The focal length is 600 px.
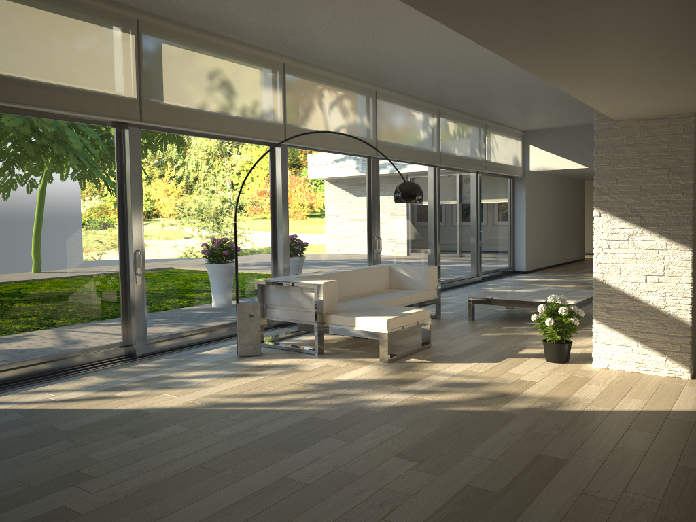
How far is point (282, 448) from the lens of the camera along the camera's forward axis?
3225 millimetres

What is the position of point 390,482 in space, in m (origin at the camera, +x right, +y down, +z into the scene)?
(0.20, 1.06, 2.79)

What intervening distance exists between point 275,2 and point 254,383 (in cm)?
314

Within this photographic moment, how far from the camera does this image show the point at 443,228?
1030cm

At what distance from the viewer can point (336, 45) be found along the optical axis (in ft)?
20.9

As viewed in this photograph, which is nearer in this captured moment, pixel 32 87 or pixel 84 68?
pixel 32 87

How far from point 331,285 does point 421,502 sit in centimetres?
312

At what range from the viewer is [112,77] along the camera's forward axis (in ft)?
16.5

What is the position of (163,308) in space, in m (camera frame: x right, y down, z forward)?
(-1.73, 0.52, 5.67)

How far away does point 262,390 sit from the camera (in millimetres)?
4331

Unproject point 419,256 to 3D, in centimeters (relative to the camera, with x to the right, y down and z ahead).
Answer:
(113, 5, 946)

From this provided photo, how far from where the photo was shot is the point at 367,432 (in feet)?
11.3

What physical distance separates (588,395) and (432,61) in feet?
14.5

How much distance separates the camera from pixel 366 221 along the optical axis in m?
8.23

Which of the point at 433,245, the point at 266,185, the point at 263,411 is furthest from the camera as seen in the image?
the point at 433,245

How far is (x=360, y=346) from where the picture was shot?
580 cm

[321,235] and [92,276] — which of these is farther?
[321,235]

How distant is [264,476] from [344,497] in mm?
448

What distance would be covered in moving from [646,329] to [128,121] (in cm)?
452

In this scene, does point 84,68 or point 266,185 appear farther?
point 266,185

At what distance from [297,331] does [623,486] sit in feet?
13.5

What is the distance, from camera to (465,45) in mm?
6423

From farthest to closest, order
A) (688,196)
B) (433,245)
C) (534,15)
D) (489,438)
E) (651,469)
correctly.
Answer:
(433,245), (688,196), (489,438), (651,469), (534,15)
